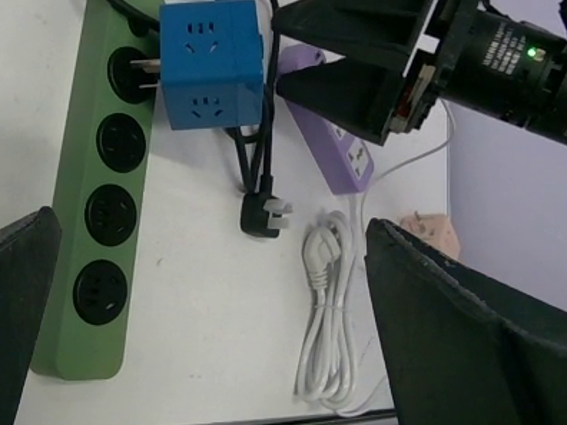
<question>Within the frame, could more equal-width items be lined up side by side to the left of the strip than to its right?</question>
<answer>no</answer>
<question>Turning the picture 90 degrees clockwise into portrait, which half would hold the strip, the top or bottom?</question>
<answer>top</answer>
